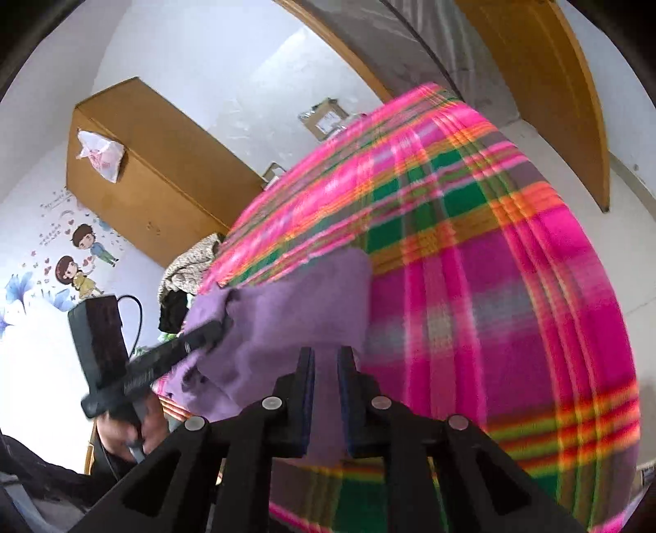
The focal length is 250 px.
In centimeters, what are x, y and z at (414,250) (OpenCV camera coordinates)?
(6.8, -2.9, 18.2)

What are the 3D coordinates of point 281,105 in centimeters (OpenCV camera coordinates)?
(-25.2, -106.3, 116.4)

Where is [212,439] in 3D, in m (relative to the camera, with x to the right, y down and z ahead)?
(-0.036, 0.049, 0.065)

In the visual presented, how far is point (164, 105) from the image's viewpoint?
3.504 feet

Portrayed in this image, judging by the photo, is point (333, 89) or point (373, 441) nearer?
point (373, 441)

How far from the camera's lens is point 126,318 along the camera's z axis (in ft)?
4.40

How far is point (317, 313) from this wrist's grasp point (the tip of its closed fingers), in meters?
0.05

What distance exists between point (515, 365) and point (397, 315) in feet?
0.28

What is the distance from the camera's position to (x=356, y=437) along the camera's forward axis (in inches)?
2.66

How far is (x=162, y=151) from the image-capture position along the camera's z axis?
1.03 meters

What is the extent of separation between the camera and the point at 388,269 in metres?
0.19

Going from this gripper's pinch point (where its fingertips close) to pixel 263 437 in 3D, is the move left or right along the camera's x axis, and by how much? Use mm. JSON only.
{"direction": "left", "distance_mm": 19}

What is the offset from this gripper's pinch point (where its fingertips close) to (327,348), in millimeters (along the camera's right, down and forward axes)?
(1, 2, 29)

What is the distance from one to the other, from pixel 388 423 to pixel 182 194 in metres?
1.39

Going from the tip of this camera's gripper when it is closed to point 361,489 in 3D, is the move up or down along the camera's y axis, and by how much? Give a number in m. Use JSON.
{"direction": "down", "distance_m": 0.072}

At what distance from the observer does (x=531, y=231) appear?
0.376 ft

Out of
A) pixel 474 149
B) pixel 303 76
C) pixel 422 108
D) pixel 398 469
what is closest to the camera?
pixel 398 469

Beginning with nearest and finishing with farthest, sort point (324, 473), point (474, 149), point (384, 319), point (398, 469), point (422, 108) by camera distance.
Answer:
point (398, 469)
point (324, 473)
point (384, 319)
point (474, 149)
point (422, 108)

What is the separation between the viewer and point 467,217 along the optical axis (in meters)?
0.16

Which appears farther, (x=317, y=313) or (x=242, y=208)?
(x=242, y=208)

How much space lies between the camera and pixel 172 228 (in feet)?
4.25

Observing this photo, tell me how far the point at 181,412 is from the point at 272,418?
1.196ft

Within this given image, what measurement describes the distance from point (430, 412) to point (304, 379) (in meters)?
0.07

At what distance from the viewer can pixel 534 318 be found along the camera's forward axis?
0.305 feet

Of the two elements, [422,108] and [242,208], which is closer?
[422,108]

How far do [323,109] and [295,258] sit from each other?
1.17 meters

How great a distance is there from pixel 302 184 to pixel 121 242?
1768 mm
